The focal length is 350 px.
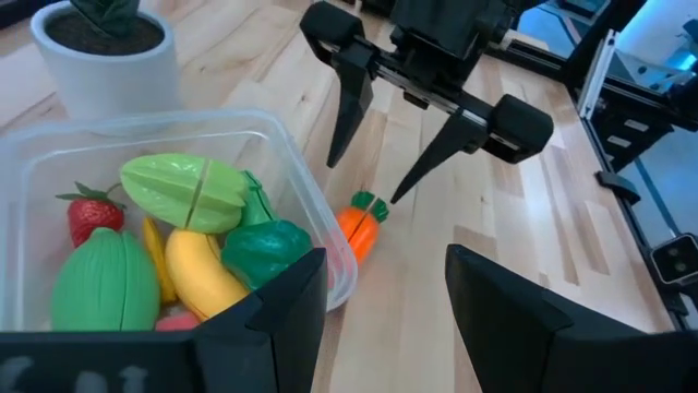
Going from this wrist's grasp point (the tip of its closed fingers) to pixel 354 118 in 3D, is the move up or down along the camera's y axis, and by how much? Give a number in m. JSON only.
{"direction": "up", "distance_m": 0.078}

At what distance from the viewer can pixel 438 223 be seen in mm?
343

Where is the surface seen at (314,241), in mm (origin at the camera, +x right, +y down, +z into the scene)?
(-25, 28, 237)

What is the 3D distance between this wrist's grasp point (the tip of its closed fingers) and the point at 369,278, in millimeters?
178

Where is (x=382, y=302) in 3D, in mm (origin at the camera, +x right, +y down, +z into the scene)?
(23, 79, 272)

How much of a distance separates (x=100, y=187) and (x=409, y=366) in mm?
246

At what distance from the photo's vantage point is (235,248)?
0.688ft

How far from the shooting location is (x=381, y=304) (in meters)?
0.27

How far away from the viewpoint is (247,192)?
24.5cm

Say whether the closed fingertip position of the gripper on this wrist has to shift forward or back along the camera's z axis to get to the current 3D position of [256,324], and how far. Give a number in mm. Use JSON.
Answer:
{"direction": "back", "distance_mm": 49}

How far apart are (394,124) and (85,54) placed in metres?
0.30

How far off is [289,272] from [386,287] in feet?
0.68

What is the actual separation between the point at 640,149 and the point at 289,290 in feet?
2.90

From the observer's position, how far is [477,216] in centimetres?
36.3

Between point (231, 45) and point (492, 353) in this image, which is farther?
point (231, 45)

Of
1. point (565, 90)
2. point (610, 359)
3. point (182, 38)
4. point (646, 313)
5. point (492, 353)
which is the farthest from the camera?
point (565, 90)

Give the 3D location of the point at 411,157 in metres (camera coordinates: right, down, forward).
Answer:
(0.066, -0.047, 0.398)

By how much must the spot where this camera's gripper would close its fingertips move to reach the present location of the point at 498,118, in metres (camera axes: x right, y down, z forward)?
(0.085, -0.072, 0.119)

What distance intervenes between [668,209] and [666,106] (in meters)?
1.89

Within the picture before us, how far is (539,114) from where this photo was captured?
225mm

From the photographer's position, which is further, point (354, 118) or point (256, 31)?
point (256, 31)

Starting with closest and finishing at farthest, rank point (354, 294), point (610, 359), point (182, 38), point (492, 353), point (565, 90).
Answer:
1. point (610, 359)
2. point (492, 353)
3. point (354, 294)
4. point (182, 38)
5. point (565, 90)

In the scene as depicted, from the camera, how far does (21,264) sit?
0.17m

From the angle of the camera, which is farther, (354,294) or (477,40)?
(354,294)

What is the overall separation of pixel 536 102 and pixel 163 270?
0.59 metres

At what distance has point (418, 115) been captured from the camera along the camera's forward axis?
45.6 centimetres

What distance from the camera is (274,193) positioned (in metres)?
0.29
